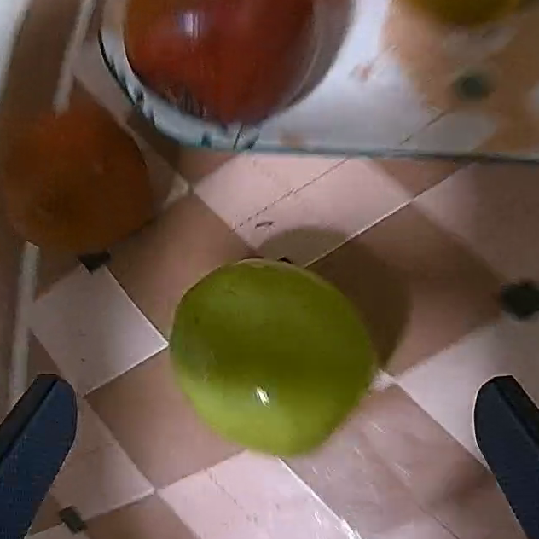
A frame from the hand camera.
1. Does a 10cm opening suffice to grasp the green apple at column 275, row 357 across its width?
yes
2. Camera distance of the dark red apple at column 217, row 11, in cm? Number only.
13.5
